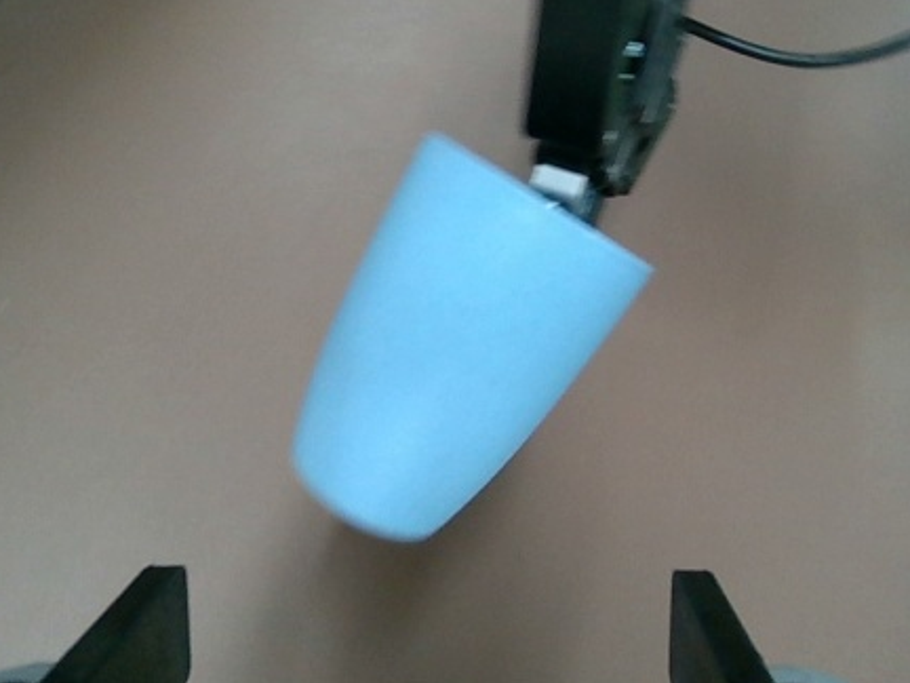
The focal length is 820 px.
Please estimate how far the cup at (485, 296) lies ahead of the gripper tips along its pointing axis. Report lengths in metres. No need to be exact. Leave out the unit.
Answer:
0.10
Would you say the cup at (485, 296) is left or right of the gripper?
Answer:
right
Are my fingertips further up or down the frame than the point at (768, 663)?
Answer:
up
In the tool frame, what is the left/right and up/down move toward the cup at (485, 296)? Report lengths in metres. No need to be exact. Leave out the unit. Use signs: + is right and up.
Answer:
0.01, 0.05
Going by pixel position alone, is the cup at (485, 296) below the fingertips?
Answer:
no
